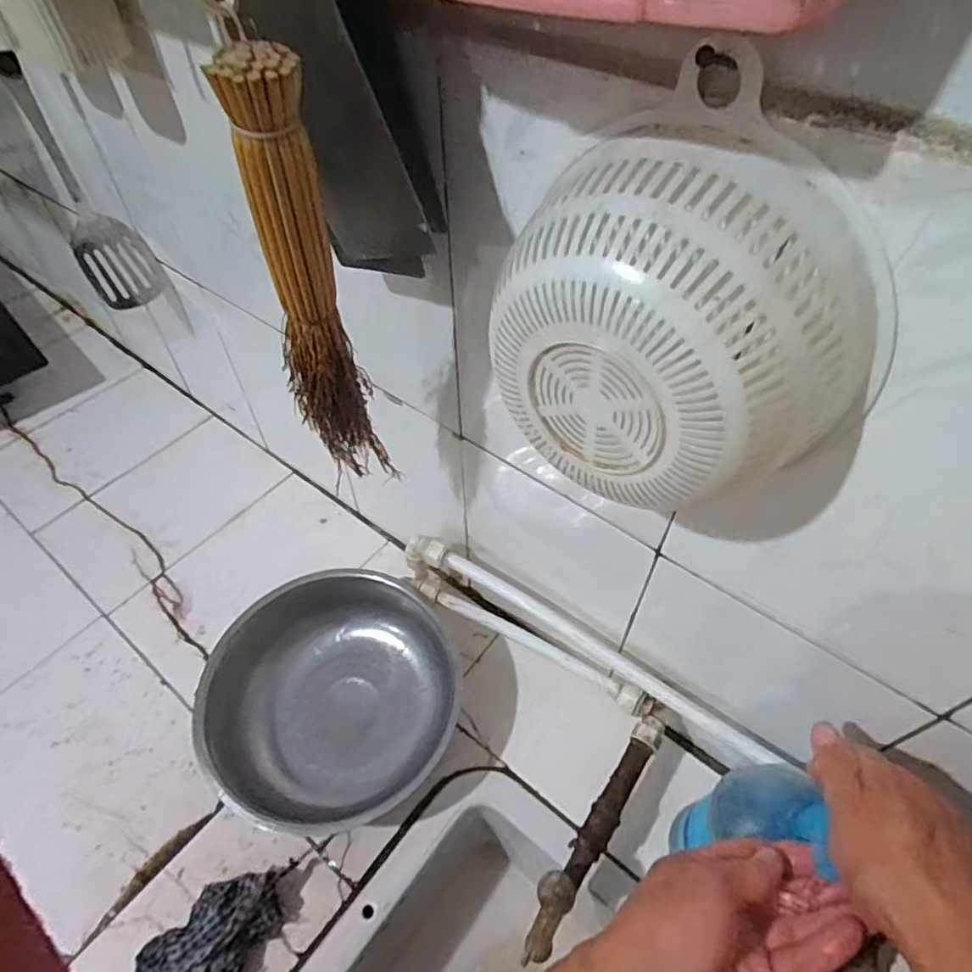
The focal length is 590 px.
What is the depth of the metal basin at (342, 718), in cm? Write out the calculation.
Edge pixels: (193, 706), (459, 706)
Physical span across the line of sight ≈ 29.2 cm
Span in the image = 459 − 193 = 266 px
Depth = focal length × physical span / span in the image = 590 × 29.2 / 266 = 64.8 cm
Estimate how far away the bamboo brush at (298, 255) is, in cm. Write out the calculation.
Edge pixels: (242, 38), (362, 475)
Physical span across the line of sight ≈ 28.2 cm
Span in the image = √((362 − 242)² + (475 − 38)²) = 453 px
Depth = focal length × physical span / span in the image = 590 × 28.2 / 453 = 36.7 cm
